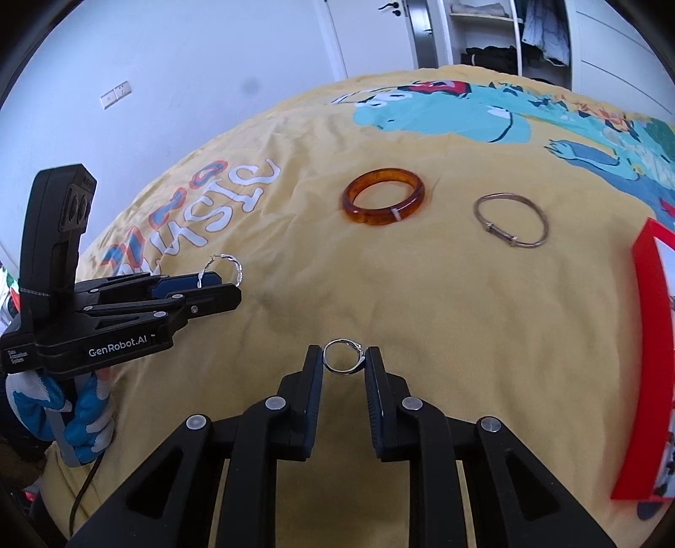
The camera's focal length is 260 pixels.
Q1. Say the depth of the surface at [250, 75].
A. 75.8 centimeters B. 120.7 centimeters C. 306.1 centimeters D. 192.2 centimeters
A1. B

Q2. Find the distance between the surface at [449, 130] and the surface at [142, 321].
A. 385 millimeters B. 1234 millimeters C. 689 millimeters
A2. A

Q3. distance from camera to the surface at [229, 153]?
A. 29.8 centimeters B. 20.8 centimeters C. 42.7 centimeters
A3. C

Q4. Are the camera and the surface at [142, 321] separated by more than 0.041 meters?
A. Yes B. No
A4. A

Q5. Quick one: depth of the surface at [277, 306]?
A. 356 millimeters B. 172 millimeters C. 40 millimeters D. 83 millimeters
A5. B

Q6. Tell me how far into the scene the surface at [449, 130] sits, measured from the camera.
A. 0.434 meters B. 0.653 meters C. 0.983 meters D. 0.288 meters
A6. D

